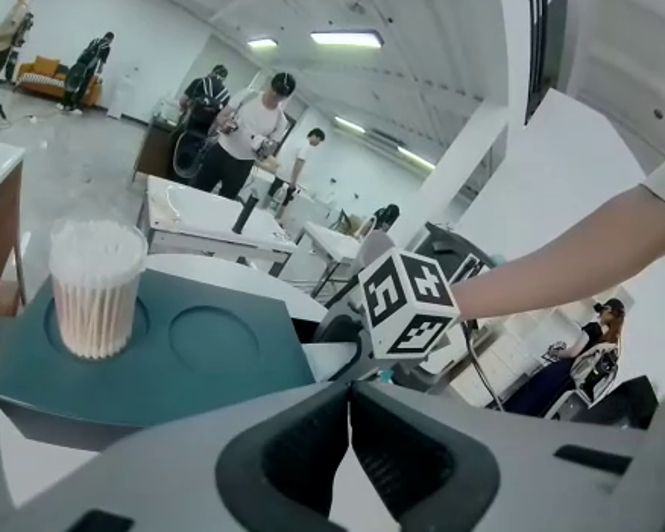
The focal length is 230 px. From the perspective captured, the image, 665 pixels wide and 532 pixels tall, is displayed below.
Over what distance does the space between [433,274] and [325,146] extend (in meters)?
6.15

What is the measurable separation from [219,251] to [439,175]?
194.9cm

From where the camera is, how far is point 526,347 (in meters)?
1.66

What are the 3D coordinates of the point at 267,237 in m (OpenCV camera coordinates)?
(-0.318, -0.139, 1.117)

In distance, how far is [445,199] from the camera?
1975 millimetres

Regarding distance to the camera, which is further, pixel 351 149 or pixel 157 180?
pixel 351 149

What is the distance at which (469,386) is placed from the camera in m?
1.96

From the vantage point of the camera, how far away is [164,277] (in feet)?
0.68

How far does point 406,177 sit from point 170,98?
562.7cm

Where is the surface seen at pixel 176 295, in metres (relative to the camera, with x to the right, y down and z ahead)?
(-0.150, 0.028, 0.200)

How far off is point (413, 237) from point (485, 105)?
152.7 centimetres

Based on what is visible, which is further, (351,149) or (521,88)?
(351,149)

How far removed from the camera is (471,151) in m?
1.80

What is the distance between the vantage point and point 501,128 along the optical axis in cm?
174.9

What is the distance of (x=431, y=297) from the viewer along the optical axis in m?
0.19

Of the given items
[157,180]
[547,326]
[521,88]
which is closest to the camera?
[157,180]

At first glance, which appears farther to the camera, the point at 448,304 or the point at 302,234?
the point at 302,234

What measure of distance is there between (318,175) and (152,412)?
5.93 metres

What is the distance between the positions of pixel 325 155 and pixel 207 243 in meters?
5.38

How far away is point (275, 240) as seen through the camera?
1.15 m

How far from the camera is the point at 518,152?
7.534 feet

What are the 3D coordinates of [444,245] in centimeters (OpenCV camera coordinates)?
(74.1, -14.0, 142.9)

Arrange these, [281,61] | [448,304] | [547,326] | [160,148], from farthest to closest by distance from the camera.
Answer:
[281,61] → [160,148] → [547,326] → [448,304]
